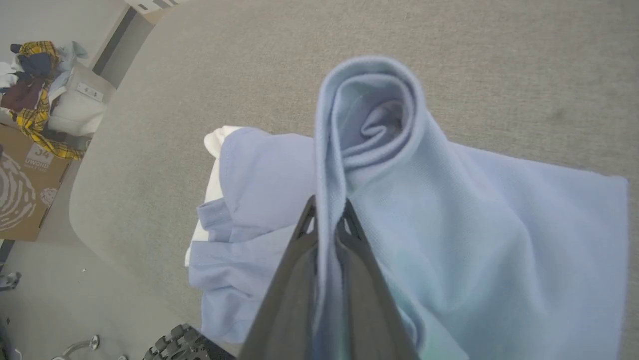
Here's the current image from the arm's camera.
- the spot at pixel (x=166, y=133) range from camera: 30.7 centimeters
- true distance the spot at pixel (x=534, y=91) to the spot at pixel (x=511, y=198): 8.0 centimeters
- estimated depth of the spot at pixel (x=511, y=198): 13.6 centimeters
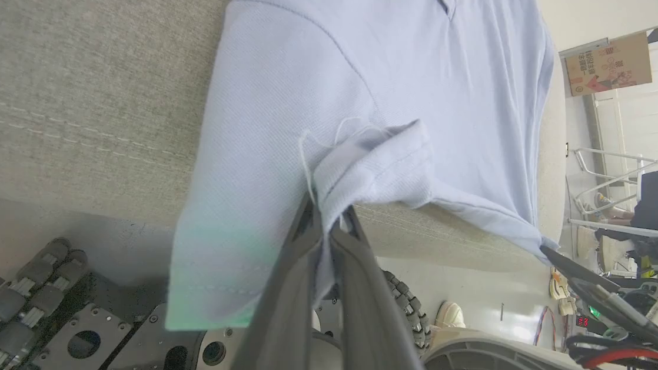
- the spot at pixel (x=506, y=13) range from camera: 32.7 centimeters
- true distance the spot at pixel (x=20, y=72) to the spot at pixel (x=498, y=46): 37.4 centimeters
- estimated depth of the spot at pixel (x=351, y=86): 15.4 centimeters
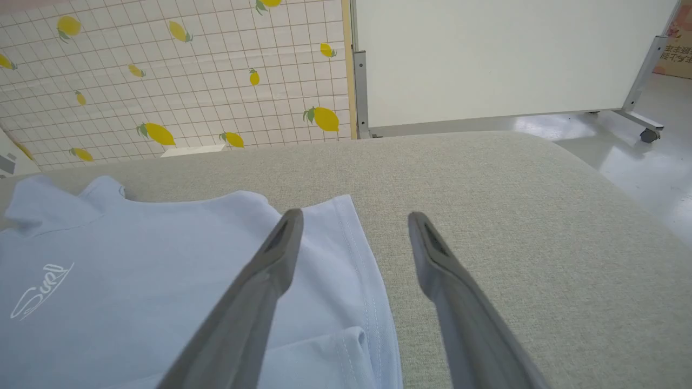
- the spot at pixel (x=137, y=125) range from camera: 90.2 centimeters
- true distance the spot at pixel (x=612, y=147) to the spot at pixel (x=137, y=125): 179.1 centimeters
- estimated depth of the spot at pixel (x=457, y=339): 6.4 centimeters
